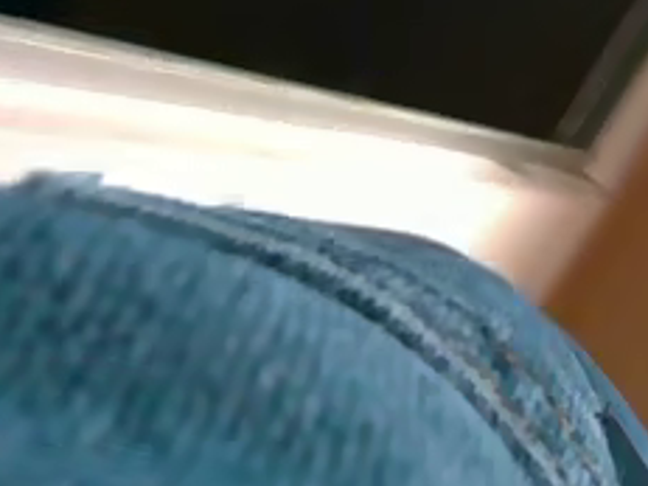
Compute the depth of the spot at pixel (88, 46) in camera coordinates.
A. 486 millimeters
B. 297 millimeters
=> A
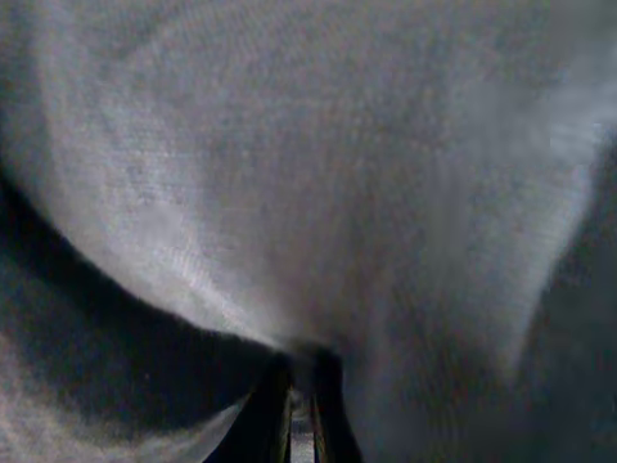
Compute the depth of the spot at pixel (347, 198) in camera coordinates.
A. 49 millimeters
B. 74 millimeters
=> B
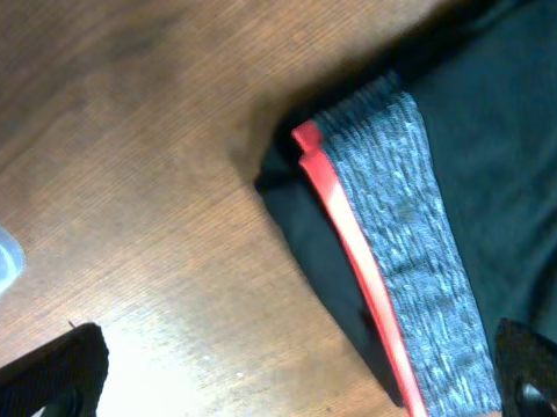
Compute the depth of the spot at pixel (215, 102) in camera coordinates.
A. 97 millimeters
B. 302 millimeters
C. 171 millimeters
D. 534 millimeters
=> C
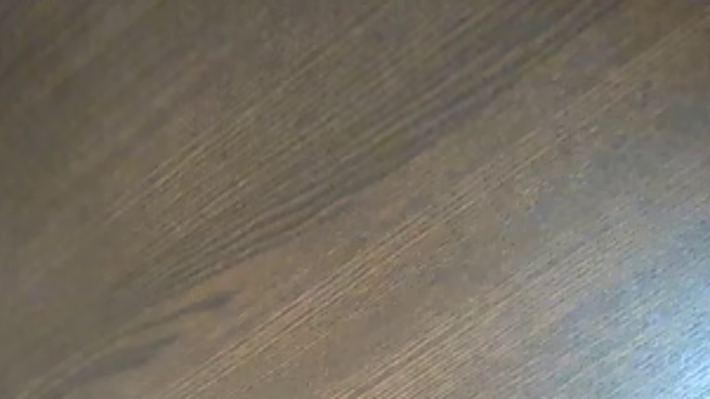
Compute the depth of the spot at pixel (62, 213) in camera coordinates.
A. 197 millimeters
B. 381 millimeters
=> B
